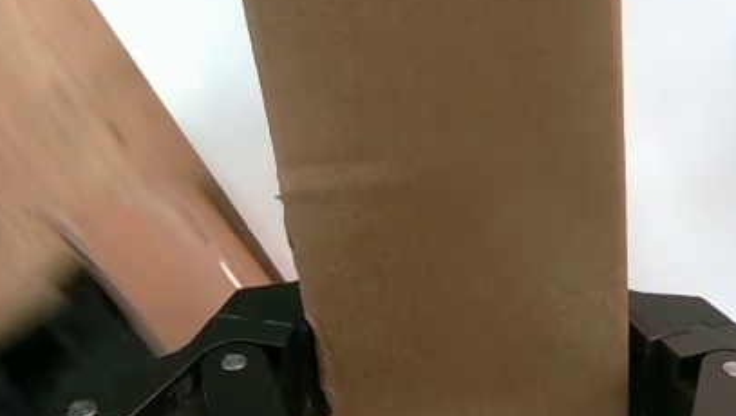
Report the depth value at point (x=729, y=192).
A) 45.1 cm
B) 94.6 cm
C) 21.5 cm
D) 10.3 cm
A) 45.1 cm

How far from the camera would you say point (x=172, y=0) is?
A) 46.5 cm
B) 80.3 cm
A) 46.5 cm

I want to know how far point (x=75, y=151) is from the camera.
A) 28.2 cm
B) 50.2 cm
B) 50.2 cm

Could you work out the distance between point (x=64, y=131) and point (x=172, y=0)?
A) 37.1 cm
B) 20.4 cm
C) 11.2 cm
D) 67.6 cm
C) 11.2 cm

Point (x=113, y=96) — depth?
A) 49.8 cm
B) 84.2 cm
A) 49.8 cm

